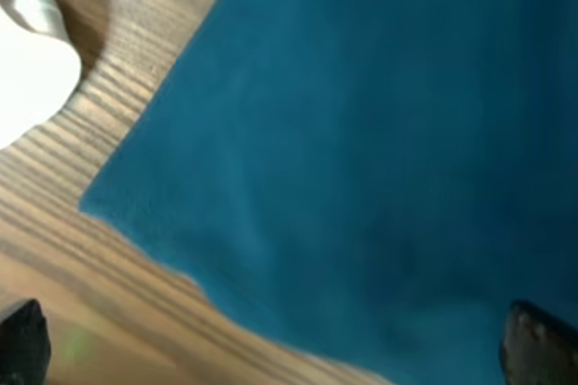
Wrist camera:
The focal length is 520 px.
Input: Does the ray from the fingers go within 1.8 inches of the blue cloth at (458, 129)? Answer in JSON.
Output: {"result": false}
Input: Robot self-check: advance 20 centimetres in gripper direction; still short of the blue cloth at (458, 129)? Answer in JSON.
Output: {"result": false}
